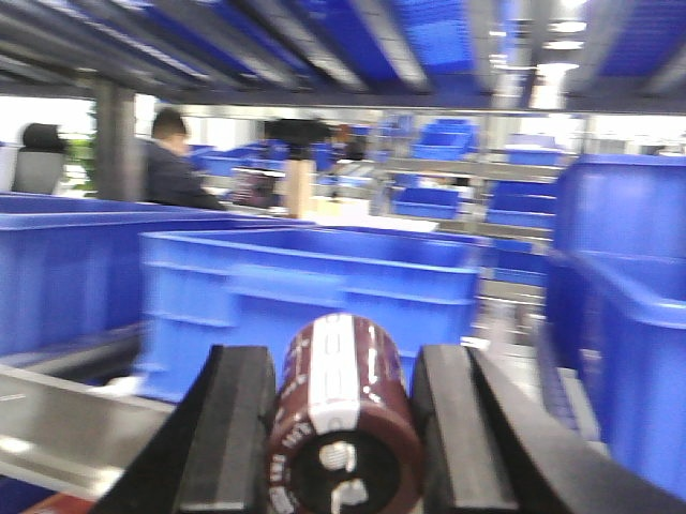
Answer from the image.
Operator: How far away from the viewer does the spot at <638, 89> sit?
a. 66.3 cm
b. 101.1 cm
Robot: b
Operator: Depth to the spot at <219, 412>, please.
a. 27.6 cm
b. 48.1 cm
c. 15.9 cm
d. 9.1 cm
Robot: d
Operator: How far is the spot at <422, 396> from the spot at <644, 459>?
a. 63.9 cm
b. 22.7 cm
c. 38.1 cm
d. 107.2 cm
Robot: c
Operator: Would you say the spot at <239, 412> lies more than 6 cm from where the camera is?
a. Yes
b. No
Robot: a
